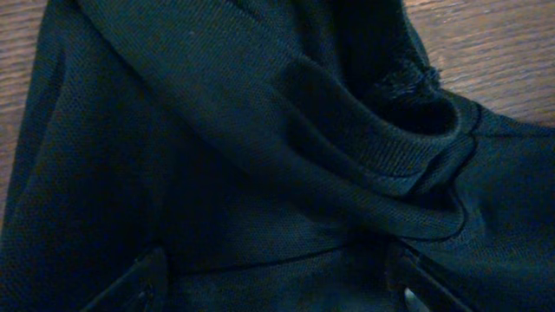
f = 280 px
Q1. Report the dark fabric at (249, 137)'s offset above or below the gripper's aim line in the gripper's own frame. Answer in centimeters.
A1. up by 3.8

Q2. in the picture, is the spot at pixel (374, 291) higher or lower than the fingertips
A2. lower

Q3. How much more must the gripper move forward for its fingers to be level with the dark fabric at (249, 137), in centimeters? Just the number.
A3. 1.3

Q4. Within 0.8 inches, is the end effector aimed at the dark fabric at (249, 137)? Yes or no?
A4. no

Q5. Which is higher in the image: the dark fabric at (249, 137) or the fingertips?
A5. the dark fabric at (249, 137)

